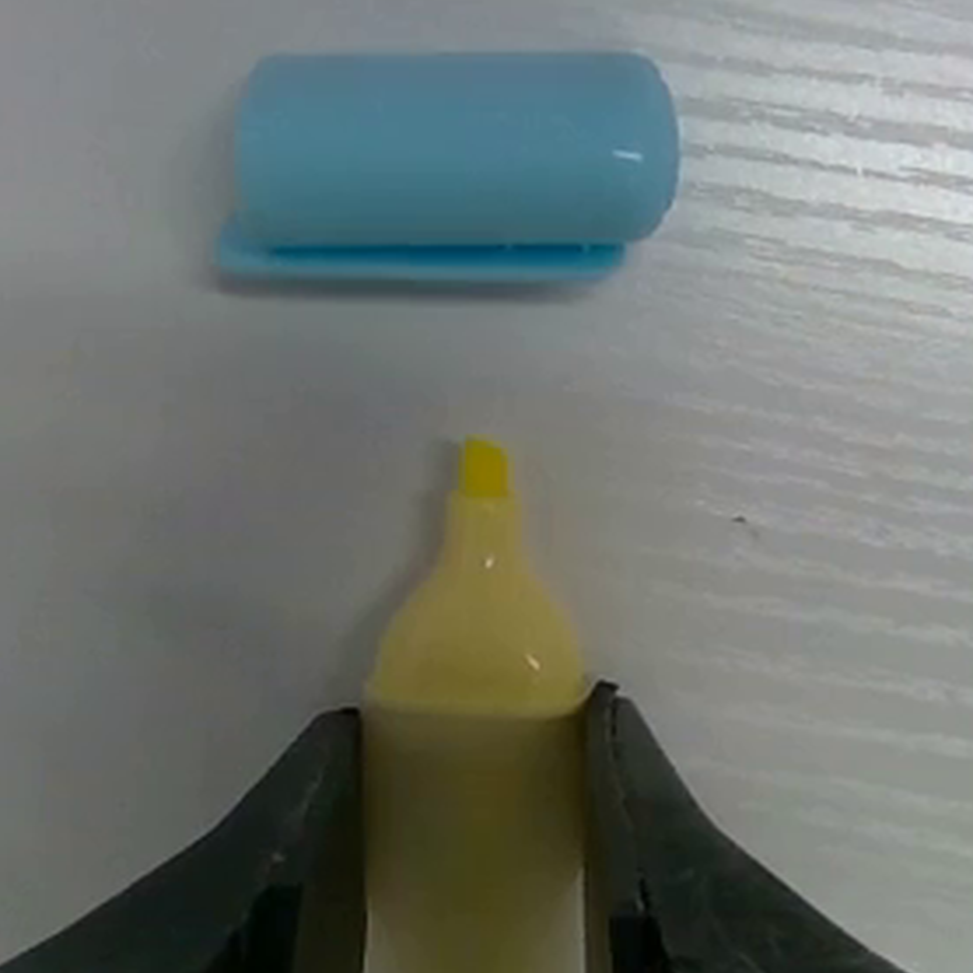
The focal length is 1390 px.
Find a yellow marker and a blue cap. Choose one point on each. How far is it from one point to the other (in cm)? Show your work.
Yellow marker: pixel (477, 687), depth ≈ 14.2 cm
Blue cap: pixel (400, 169), depth ≈ 12.5 cm
Gap in the image plane ≈ 4.9 cm
Depth gap = 14.2 - 12.5 = 1.7 cm
Total distance = sqrt(gap in the image plane^2 + depth gap^2) = sqrt(4.9^2 + 1.7^2) = 5.2 cm
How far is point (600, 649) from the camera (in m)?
0.148
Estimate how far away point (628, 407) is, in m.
0.145
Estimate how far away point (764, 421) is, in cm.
14.5
